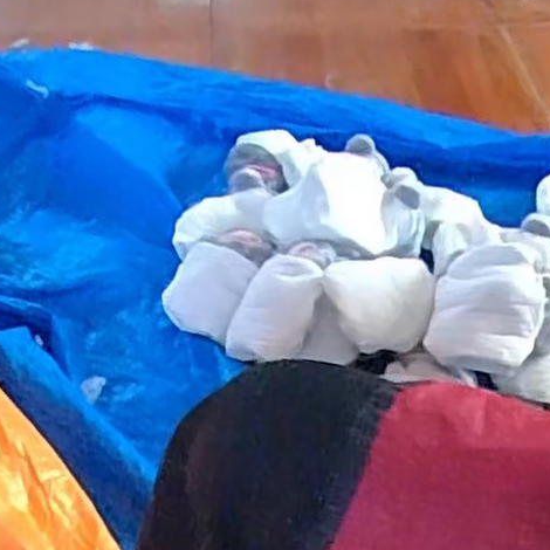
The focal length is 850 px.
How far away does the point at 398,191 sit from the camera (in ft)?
3.781

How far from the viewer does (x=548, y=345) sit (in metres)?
1.049

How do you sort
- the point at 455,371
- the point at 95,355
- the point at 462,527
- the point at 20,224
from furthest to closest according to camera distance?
the point at 20,224 > the point at 95,355 > the point at 455,371 > the point at 462,527

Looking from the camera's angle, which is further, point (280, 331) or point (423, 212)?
point (423, 212)

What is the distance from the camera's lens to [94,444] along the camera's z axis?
3.048 feet

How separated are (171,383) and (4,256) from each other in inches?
12.89

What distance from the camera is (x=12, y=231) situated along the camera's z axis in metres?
1.218

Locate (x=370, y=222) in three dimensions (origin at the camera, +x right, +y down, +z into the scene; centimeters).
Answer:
(12.2, -6.7, 110.8)

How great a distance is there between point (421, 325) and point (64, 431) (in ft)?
1.420

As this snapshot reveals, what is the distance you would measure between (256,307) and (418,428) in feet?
1.958

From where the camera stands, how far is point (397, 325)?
1.016m

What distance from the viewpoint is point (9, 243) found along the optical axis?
3.938 feet

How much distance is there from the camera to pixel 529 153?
1.326 meters

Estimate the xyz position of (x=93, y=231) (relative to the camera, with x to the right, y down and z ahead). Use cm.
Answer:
(-26.8, -6.5, 123.6)

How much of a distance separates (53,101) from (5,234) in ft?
0.830

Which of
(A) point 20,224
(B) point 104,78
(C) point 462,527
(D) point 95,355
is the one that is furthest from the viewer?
(B) point 104,78

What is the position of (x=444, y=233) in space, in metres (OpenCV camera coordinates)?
(0.231, -0.057, 1.188)

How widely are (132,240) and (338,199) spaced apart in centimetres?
32.8

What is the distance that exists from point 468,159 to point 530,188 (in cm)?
10.4

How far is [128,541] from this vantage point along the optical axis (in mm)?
877

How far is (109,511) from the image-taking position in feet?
2.925

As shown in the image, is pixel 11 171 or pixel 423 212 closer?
pixel 423 212
